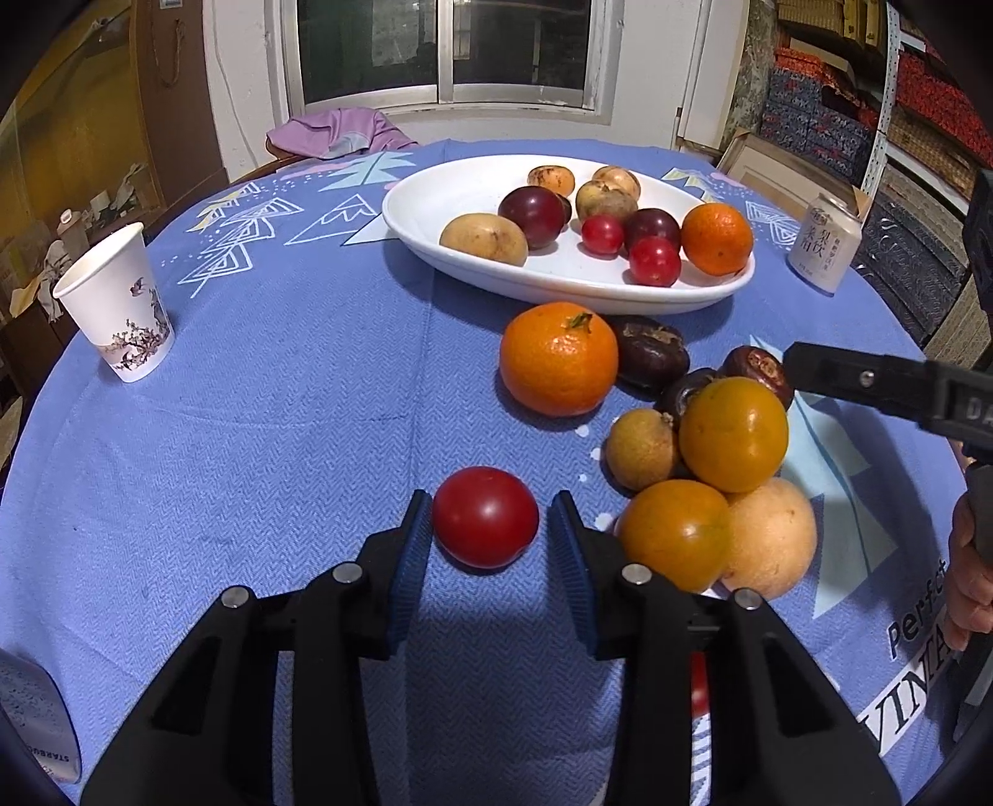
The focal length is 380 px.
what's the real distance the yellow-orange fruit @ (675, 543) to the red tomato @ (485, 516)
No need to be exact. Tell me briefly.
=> Around 2 inches.
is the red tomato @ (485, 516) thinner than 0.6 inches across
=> nope
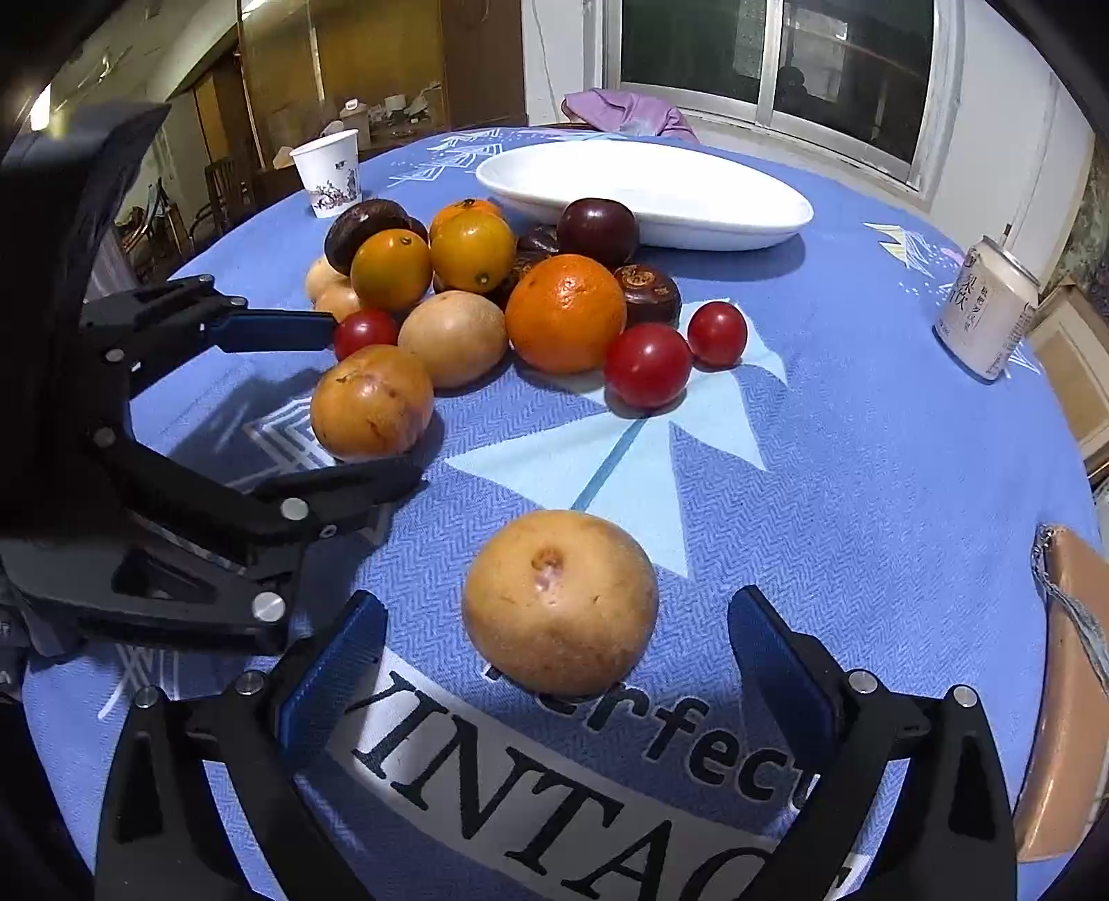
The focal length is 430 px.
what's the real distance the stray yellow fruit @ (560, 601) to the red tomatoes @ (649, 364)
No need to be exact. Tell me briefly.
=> Around 4 inches.
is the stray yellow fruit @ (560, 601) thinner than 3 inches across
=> yep
